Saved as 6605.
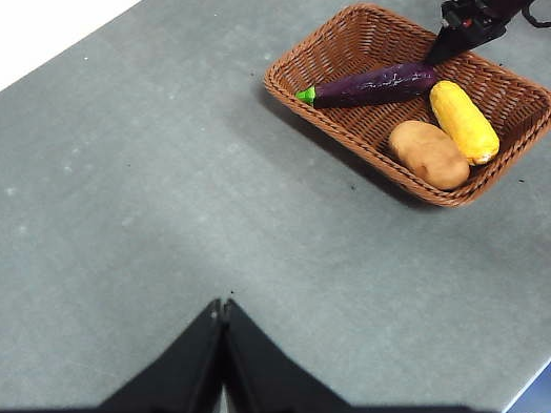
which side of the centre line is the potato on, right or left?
Right

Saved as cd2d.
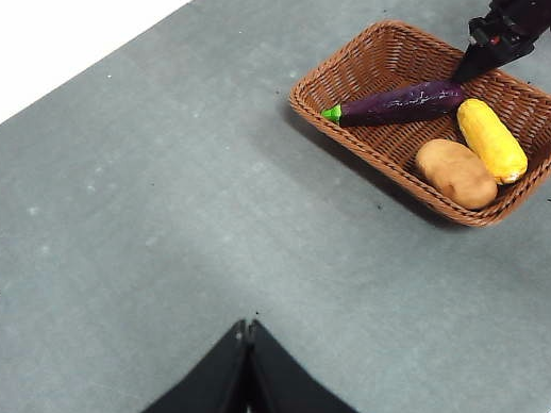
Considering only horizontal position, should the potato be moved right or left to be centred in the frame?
Left

